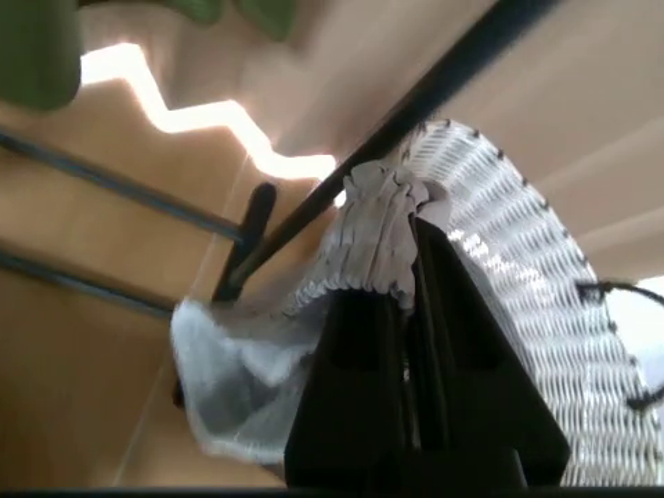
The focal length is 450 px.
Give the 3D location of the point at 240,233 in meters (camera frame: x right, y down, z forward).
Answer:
(-0.142, -0.025, 0.721)

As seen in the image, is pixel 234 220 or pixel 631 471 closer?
pixel 631 471

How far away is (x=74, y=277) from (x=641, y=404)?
2.326 feet

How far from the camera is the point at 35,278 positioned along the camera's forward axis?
0.609m

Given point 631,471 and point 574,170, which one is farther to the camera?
point 574,170

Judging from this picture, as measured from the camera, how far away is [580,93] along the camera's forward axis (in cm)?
53.6

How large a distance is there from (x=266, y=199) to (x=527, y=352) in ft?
1.495

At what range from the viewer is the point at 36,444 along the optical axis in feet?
1.919

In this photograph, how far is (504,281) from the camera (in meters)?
0.570

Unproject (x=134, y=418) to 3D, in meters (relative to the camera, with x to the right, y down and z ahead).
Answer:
(-0.267, 0.232, 0.631)

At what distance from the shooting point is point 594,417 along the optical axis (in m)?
0.509

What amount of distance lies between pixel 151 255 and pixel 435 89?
0.528m

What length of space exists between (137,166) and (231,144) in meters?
0.145

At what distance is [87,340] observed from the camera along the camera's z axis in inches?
24.57

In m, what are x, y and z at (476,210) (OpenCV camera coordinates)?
(0.177, -0.046, 0.538)

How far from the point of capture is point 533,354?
1.895ft

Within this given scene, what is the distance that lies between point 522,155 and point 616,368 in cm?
33.1

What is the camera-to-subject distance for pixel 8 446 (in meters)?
0.575

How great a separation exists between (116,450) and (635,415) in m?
0.642

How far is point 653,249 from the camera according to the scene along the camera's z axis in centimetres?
81.1
